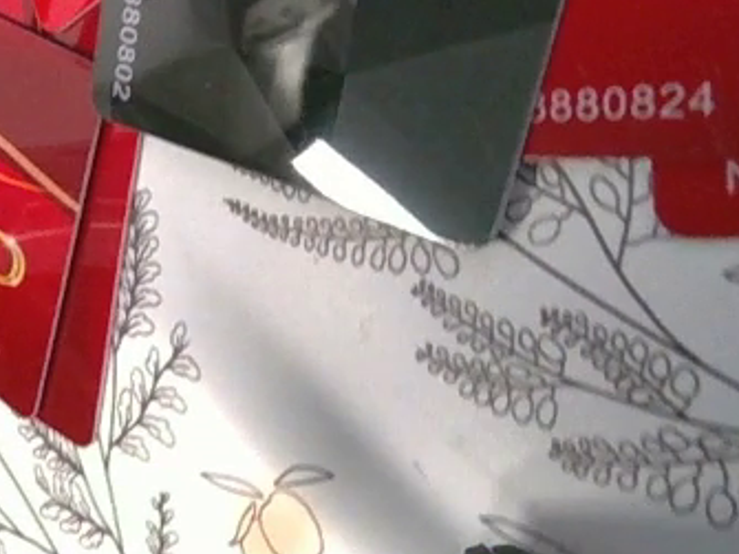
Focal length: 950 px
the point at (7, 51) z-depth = 12 cm
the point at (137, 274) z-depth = 12 cm
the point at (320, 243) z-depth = 11 cm
